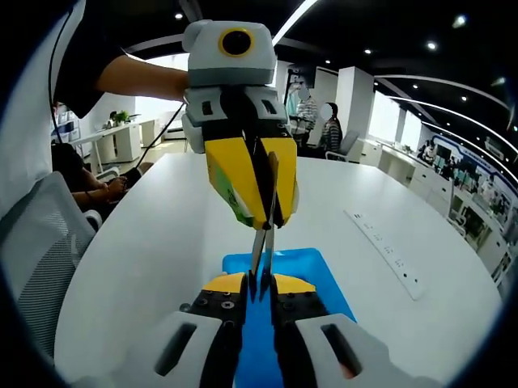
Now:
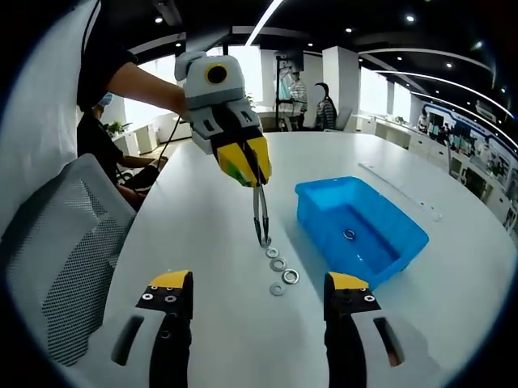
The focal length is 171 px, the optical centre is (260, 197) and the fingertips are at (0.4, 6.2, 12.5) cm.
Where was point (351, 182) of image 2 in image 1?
[309, 255]
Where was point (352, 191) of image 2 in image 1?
[308, 264]
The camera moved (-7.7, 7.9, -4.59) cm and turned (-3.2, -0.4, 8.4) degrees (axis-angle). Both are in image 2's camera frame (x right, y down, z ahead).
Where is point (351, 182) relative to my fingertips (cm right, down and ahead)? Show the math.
Same point in image 1: (309, 255)
Lens distortion: too large to triangulate
Estimated depth ~ 25.4 cm
Right of the camera ~ 15.1 cm
Down from the camera ~ -2.6 cm
From the fingertips = (right, down, depth) - fingertips = (15.1, -2.6, 25.4) - (0.4, 6.2, 12.5) = (14.7, -8.8, 12.9) cm
Is that point where the fingertips would close? no
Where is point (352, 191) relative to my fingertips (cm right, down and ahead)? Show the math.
Same point in image 1: (308, 264)
Lens distortion: too large to triangulate
Estimated depth ~ 25.8 cm
Right of the camera ~ 15.5 cm
Down from the camera ~ -1.1 cm
From the fingertips = (right, down, depth) - fingertips = (15.5, -1.1, 25.8) - (0.4, 6.2, 12.5) = (15.1, -7.3, 13.3) cm
Is that point where the fingertips would close? no
